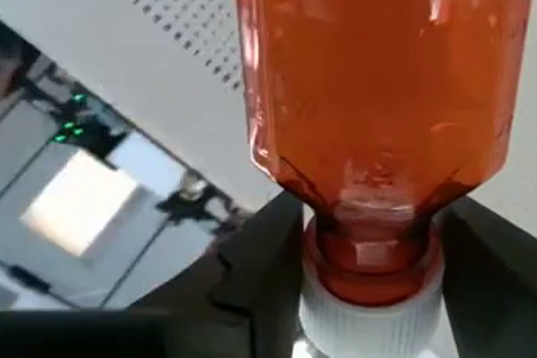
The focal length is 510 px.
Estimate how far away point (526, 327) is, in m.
0.066
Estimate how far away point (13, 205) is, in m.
3.020
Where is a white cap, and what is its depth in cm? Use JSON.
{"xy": [356, 322], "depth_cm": 8.8}
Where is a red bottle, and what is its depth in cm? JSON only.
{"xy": [382, 16], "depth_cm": 7.1}
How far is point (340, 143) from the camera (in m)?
0.078
